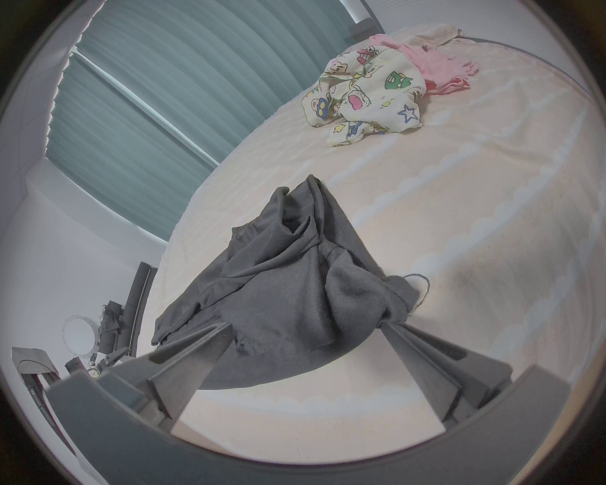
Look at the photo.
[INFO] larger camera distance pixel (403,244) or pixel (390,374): Pixel (403,244)
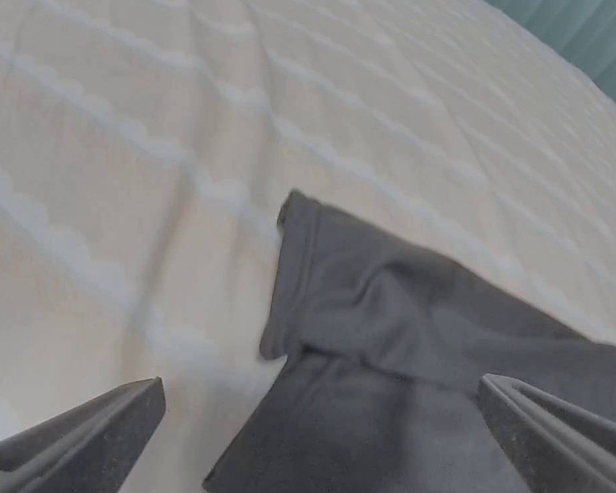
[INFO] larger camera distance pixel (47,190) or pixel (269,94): Pixel (269,94)
